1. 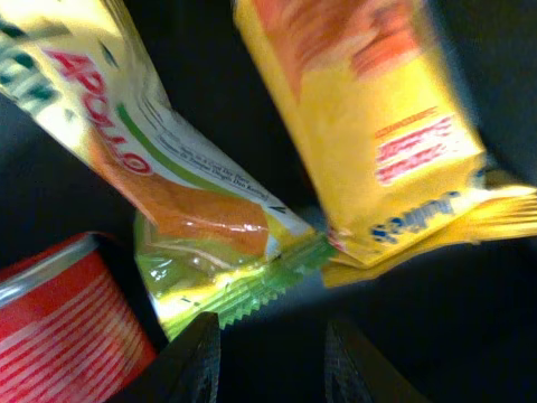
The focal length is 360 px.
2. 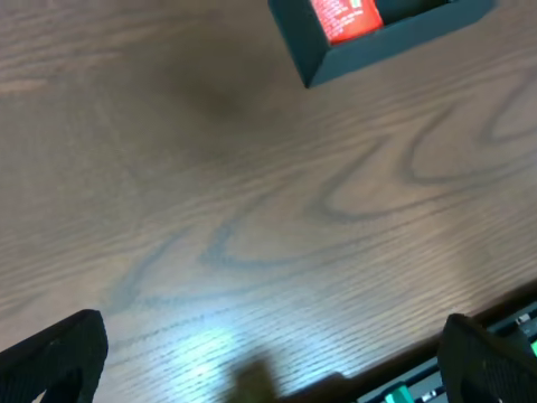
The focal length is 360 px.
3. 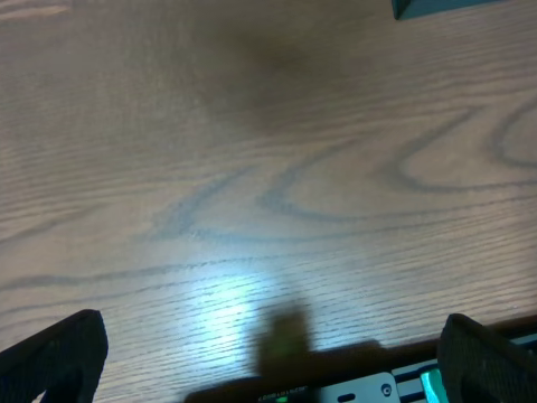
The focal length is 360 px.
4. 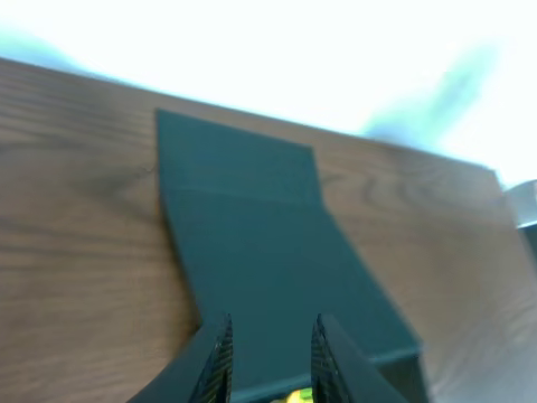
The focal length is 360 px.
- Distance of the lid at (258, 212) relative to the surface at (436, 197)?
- About 415 millimeters.
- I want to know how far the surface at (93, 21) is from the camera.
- About 286 millimeters.
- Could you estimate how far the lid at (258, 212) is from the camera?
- About 369 millimeters.
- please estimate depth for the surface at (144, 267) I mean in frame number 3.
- About 340 millimeters.
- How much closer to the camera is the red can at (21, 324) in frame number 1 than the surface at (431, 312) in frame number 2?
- 280 millimeters.
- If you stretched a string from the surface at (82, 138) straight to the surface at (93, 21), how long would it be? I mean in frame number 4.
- About 92 millimeters.
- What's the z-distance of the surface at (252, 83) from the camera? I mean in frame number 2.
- About 361 millimeters.
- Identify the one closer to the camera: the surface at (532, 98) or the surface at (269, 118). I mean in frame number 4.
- The surface at (269, 118).
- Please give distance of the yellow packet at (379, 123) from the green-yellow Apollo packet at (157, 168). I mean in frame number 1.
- About 56 millimeters.
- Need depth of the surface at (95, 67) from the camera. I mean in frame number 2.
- About 350 millimeters.
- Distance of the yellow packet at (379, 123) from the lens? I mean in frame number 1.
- About 89 millimeters.
